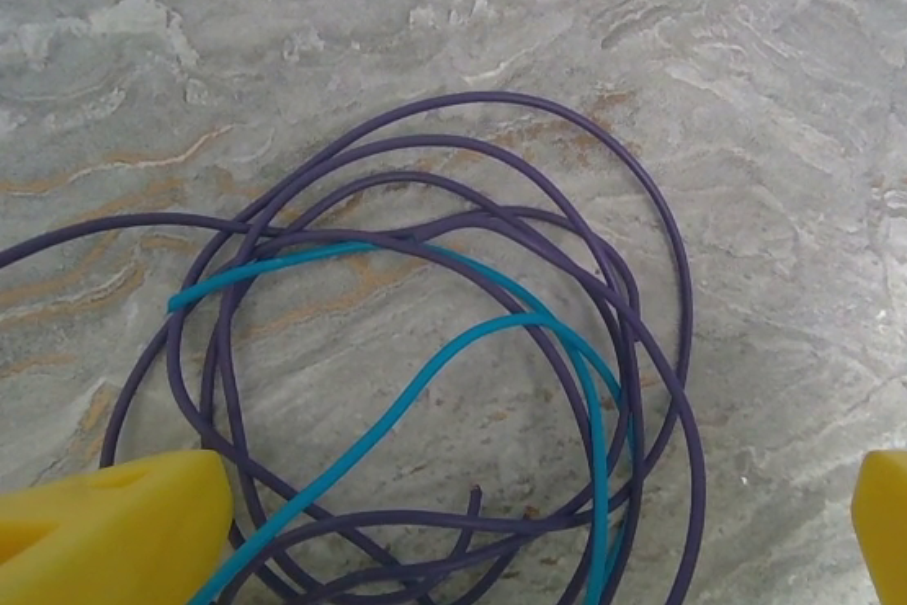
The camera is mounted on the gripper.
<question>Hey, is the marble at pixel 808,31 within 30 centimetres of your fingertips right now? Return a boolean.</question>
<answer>true</answer>
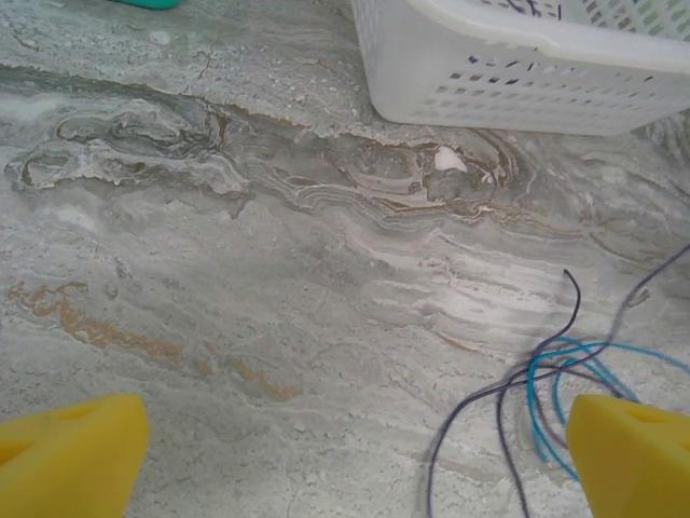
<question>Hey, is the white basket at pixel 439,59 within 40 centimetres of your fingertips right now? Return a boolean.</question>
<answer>true</answer>
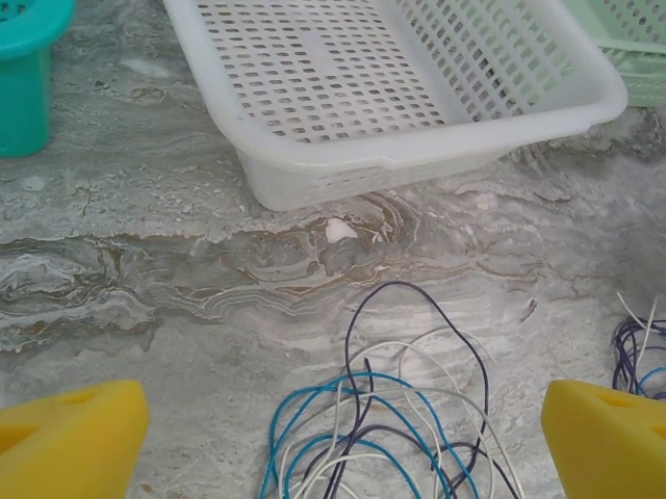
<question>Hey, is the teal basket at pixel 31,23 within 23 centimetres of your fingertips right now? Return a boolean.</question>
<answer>true</answer>
